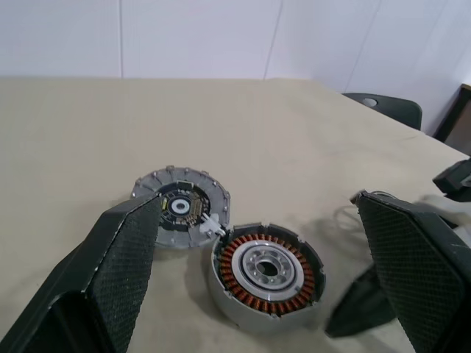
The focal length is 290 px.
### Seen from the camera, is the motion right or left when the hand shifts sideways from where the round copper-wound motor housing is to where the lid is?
Left

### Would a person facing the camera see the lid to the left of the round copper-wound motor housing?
No

